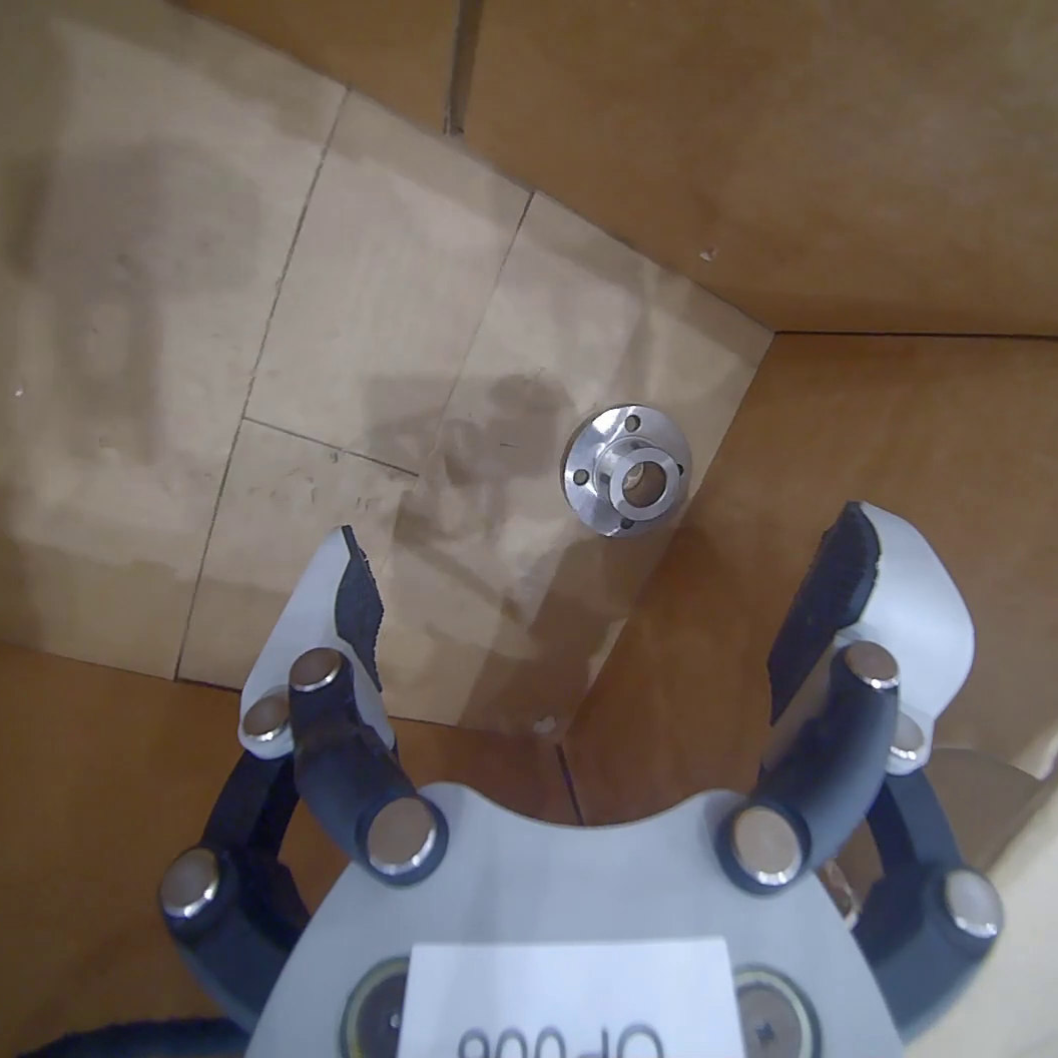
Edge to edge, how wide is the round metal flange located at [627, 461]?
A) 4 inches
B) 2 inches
B
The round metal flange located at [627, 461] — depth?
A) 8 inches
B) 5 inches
A
